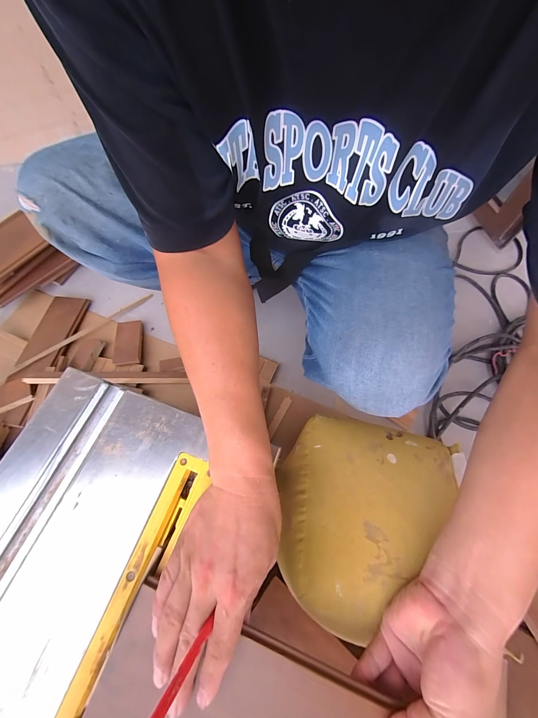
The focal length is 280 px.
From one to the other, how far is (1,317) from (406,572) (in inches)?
40.02

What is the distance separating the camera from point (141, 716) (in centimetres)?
22.7

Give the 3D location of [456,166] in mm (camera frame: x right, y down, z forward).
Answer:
(137, -141, 205)

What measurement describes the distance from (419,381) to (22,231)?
970mm

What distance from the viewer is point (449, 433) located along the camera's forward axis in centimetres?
62.2

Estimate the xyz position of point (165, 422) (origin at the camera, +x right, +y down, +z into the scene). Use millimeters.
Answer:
(-125, 77, 337)

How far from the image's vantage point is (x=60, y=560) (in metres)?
0.285

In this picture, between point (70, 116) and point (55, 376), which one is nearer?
point (55, 376)

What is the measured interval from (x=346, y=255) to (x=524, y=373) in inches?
8.85

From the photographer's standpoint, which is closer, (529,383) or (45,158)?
(529,383)

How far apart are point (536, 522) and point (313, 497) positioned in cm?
20.8

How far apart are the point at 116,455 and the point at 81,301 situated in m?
0.607

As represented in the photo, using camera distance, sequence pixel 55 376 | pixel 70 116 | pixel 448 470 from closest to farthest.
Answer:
pixel 448 470 < pixel 55 376 < pixel 70 116

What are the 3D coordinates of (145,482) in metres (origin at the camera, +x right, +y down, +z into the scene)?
(-0.138, 0.138, 0.313)

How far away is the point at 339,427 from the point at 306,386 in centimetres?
25.9

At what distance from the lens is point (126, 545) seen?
28.9 cm

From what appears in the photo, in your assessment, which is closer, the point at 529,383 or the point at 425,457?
the point at 529,383

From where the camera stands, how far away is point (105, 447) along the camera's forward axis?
1.074 feet

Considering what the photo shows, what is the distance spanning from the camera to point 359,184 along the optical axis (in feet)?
0.772

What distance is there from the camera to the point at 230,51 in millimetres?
172

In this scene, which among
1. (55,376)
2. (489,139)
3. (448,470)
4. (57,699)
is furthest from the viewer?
(55,376)

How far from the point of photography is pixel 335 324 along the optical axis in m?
0.312

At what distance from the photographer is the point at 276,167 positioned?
245 millimetres
